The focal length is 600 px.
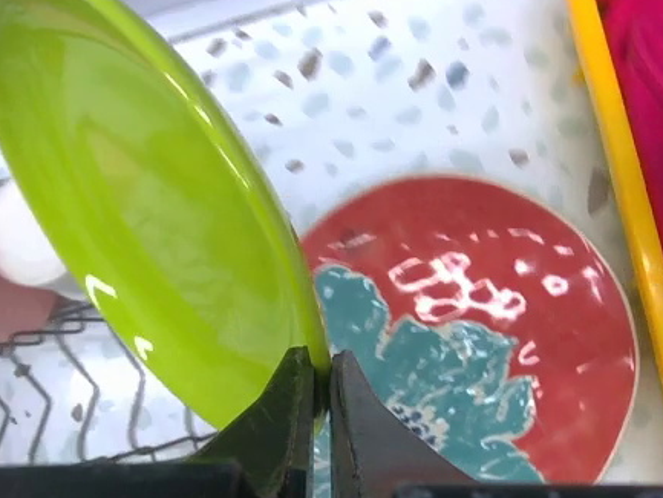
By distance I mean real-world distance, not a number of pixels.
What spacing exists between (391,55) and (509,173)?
0.356ft

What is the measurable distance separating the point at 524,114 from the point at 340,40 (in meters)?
0.129

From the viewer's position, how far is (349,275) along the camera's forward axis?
0.368m

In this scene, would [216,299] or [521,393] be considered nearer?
[216,299]

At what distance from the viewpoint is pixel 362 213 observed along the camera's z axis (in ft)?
1.195

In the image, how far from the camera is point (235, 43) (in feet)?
1.382

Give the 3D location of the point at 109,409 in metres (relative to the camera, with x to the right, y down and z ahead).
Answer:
(-0.150, 0.109, 0.399)

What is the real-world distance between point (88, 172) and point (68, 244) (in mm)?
32

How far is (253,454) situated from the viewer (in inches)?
3.25

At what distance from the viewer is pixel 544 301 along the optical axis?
34.2 cm

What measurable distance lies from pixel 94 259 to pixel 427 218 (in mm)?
204

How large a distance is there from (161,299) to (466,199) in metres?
0.203

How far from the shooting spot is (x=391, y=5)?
405 millimetres

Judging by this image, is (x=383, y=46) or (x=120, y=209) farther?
(x=383, y=46)

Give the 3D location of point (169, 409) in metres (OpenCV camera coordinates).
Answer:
(-0.107, 0.106, 0.391)

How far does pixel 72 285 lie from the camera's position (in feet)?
1.034

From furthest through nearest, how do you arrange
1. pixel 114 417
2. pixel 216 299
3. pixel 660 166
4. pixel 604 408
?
pixel 114 417 > pixel 604 408 > pixel 660 166 > pixel 216 299

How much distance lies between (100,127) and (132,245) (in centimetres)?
4.3

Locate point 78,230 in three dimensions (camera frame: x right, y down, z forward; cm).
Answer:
(-8.8, -0.6, 20.9)

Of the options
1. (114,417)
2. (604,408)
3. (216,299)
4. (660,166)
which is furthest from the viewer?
(114,417)

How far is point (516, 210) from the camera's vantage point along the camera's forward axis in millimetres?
344

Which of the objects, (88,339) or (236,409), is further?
(88,339)

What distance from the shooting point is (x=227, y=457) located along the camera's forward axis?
81 mm
